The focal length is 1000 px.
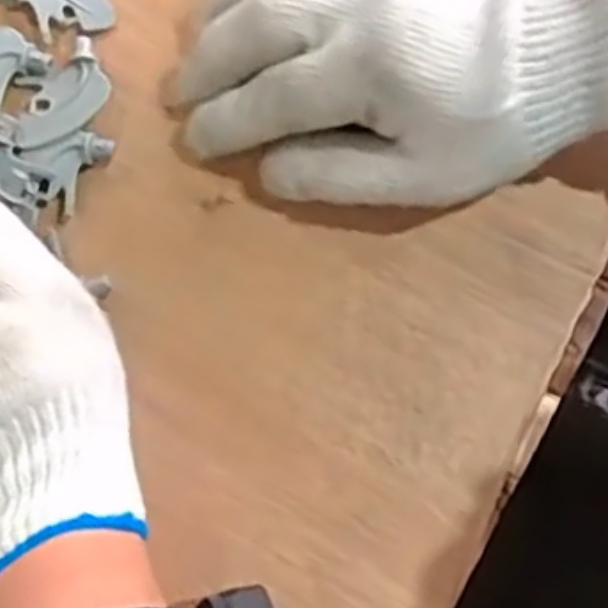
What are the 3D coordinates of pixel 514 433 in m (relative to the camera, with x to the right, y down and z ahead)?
(0.078, 0.048, 0.384)

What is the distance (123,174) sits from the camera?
0.391 metres

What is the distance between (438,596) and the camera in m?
0.370

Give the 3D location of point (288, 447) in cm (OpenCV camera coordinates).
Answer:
(-0.6, 5.3, 37.7)

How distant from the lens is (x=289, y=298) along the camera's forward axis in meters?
0.388

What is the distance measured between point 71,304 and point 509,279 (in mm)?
171

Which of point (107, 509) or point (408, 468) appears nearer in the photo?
point (107, 509)

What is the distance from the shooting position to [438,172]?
1.192ft

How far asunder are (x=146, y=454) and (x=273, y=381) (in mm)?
54

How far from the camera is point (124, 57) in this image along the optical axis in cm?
40.3

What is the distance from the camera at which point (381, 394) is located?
0.382 m

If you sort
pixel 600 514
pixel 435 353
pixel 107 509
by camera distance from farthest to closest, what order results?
pixel 600 514 > pixel 435 353 > pixel 107 509

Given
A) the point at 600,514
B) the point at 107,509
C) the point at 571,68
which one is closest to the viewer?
the point at 107,509

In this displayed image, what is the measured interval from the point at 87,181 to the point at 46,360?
100 mm

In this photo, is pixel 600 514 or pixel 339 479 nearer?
pixel 339 479

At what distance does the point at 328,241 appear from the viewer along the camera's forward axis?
1.291 feet

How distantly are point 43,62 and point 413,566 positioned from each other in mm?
240

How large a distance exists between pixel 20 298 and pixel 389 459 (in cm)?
14.9

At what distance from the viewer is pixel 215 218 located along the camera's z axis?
393 millimetres

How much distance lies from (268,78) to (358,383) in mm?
118

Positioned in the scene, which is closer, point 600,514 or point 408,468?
point 408,468

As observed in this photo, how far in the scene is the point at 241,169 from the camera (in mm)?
395

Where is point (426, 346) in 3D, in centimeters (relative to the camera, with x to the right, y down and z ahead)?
(4.6, 1.6, 38.7)
